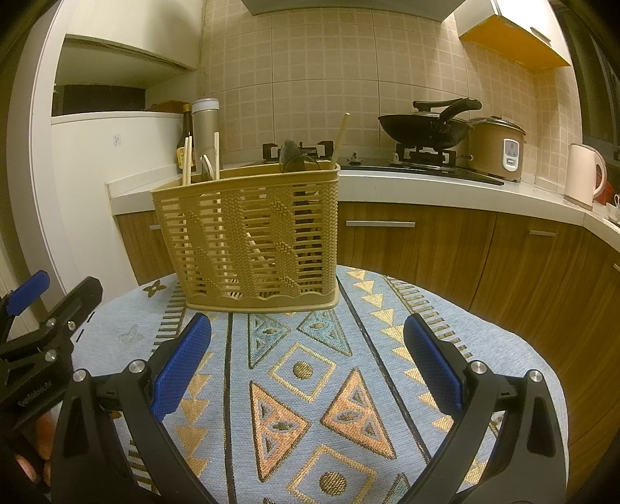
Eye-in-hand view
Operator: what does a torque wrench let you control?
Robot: How tightly a fastener is turned
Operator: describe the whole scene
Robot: A table with a blue geometric-patterned cloth stands in a kitchen, holding a tan slotted basket with utensils in it. Behind it is a white counter over wood-grain cabinets, with a black wok on the stove, a rice cooker and a pale kettle. Black gripper parts with blue pads show at the left and along the bottom.
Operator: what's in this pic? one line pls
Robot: A wide-angle kitchen view with a tan slotted plastic basket of utensils on a patterned blue tablecloth, and blue-padded gripper fingers in the foreground.
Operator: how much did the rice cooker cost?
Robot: Can't tell from the photo.
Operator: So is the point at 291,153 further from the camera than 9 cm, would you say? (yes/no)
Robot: yes
